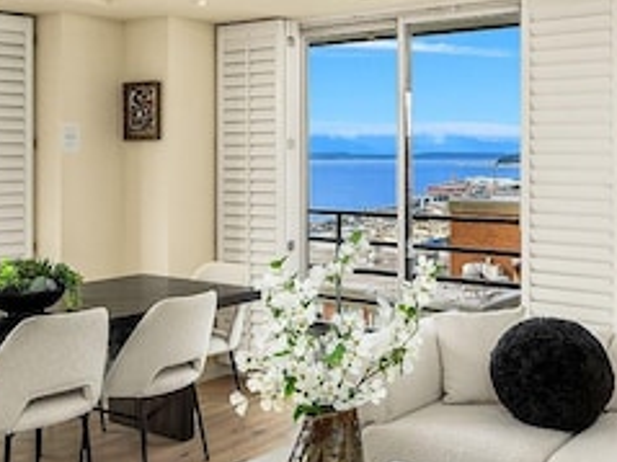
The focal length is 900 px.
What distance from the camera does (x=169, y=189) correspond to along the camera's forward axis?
5717 mm

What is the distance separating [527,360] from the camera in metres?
3.12

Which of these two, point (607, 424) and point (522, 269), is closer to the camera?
point (607, 424)

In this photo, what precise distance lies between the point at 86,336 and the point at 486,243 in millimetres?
2529

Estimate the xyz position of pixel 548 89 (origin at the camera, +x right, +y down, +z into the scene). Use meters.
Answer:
(1.18, -0.69, 4.36)

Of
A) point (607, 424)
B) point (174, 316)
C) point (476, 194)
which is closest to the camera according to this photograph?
point (607, 424)

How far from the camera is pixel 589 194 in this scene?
4226 millimetres

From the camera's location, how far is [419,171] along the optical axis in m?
5.31

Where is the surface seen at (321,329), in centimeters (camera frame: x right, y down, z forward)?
(4, 28, 256)

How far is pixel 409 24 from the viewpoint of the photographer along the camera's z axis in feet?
17.1

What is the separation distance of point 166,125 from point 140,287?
1301 mm

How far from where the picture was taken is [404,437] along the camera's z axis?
10.4 ft

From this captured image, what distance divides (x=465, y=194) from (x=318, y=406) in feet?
10.6

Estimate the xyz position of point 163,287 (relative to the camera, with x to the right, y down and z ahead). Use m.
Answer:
(-0.74, 0.31, 4.79)

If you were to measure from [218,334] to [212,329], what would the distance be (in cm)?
36

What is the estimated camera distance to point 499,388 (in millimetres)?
3223

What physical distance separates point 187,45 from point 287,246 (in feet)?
4.51

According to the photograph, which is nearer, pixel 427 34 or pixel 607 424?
pixel 607 424

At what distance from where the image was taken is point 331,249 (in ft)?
18.9

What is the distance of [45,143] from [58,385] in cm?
252

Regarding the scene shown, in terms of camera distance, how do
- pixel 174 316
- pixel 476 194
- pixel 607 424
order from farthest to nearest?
pixel 476 194 → pixel 174 316 → pixel 607 424

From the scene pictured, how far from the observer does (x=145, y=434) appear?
13.8 ft
